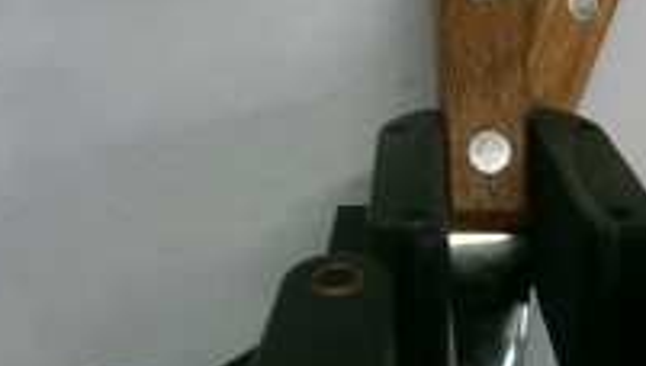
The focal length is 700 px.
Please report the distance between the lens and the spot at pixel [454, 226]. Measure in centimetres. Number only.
9.1
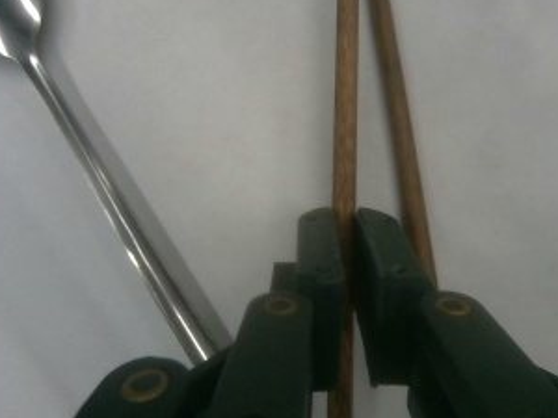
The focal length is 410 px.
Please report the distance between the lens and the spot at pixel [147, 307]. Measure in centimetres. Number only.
12.2
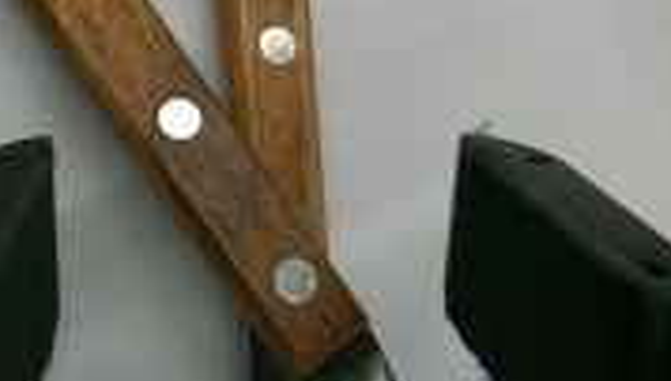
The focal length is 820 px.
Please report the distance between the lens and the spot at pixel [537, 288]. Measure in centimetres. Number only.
8.7
